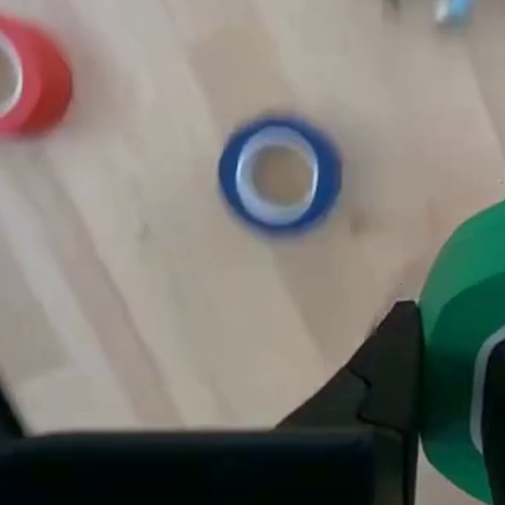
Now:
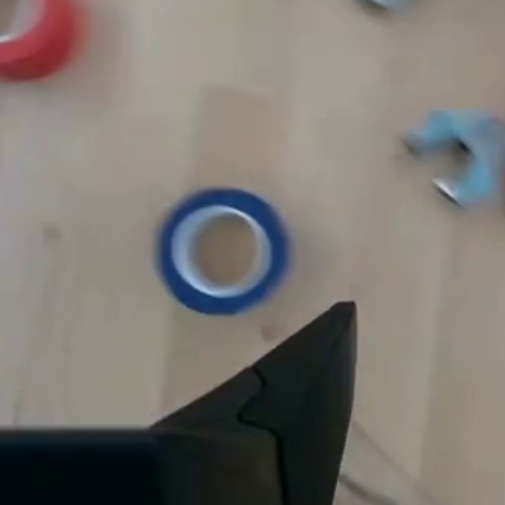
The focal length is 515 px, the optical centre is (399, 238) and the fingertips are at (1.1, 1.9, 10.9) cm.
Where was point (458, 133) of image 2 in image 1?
out of view
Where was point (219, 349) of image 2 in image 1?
[323, 261]
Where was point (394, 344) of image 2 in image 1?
[469, 179]
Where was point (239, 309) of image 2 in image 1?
[323, 217]
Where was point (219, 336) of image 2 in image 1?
[317, 251]
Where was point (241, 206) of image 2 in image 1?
[271, 129]
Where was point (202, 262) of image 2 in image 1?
[270, 195]
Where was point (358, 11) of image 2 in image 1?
out of view
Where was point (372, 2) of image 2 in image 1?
out of view
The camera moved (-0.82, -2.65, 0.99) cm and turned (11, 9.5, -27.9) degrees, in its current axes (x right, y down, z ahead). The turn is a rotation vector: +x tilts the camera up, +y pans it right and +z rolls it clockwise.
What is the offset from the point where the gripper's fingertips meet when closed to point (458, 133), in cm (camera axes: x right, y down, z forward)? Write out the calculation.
Match in image 1: out of view, so can't triangulate
Depth ≈ 27.2 cm
Right of the camera = (x - centre x) · depth / focal length = (458 - 399) · 27.2 / 515 = 3.1 cm
Down from the camera = (y - centre y) · depth / focal length = (133 - 238) · 27.2 / 515 = -5.5 cm
From the fingertips = (right, down, depth) - fingertips = (3.1, -5.5, 27.2) - (1.1, 1.9, 10.9) = (2.0, -7.4, 16.3) cm
Is that point where the fingertips would close? no
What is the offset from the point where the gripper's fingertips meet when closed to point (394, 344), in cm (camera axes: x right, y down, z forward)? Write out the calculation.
Match in image 1: (469, 179)
Lens distortion: small
With the camera's turn undone = (469, 179) rotated by (-11, -9.5, 27.9) degrees = (382, 294)
Shift in y = 294 - 344 = -50 px
Pixels from centre = 294 - 238 = 56 px
Depth = (focal length · move down - pixels from centre · move ahead) / shift = (515 · (-2.65) - 56 · 0.99) / (-50) = (-1364.75 - 55.44) / (-50) = -1420.19 / (-50) = 28.4 cm
Right of the camera = (x - centre x) · depth / focal length = (394 - 399) · 28.4 / 515 = -0.3 cm
Down from the camera = (y - centre y) · depth / focal length = (344 - 238) · 28.4 / 515 = 5.8 cm
From the fingertips = (right, down, depth) - fingertips = (-0.3, 5.8, 28.4) - (1.1, 1.9, 10.9) = (-1.4, 3.9, 17.5) cm
Is that point where the fingertips would close? no
